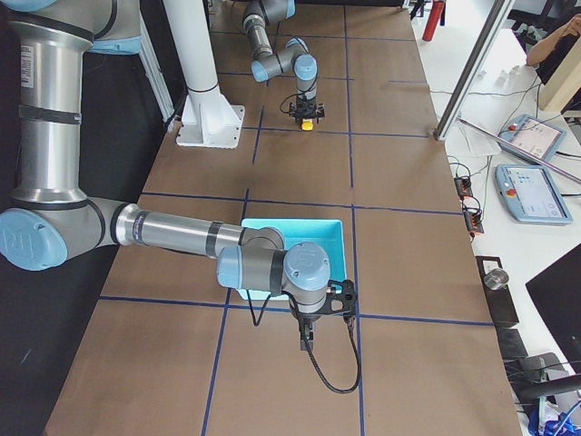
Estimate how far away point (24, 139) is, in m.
0.566
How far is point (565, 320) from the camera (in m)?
0.885
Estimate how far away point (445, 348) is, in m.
0.955
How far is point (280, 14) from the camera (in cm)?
145.8
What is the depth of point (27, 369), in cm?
89.5
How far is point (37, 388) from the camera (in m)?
0.942
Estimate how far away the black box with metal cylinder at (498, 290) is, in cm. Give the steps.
Edges: (490, 256), (507, 324)
Real span ≈ 22.6 cm
Span in pixels = √((507 − 490)² + (324 − 256)²) = 70 px
Focal length ≈ 340 px
Distance = focal length × real span ÷ span in pixels = 340 × 22.6 ÷ 70 = 109.8 cm
